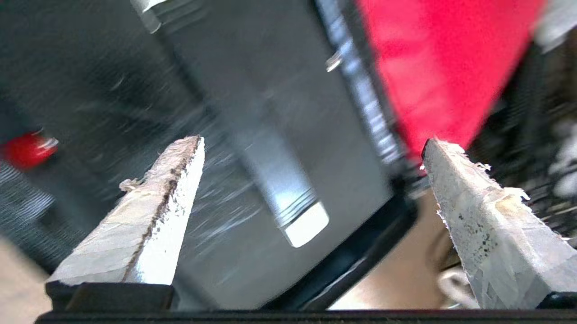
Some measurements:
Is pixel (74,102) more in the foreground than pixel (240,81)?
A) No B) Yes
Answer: B)
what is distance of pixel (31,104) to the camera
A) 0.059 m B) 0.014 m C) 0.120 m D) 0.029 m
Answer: C)
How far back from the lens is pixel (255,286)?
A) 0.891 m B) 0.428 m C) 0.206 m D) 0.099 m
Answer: C)
